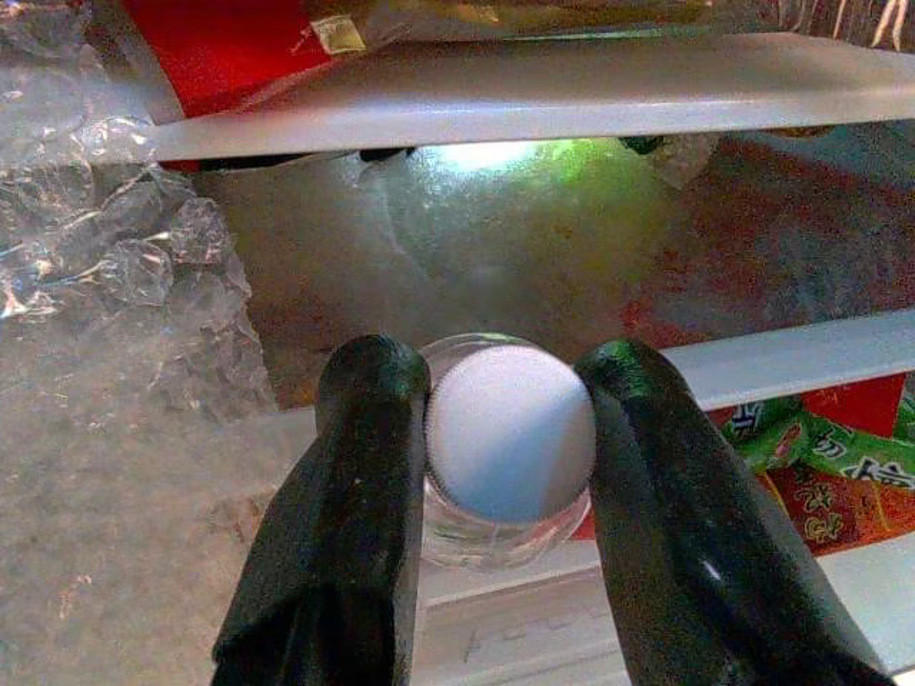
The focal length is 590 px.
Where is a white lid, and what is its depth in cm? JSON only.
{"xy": [509, 418], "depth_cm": 8.7}
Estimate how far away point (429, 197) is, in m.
0.418
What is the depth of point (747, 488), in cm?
6.4
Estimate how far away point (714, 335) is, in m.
0.391
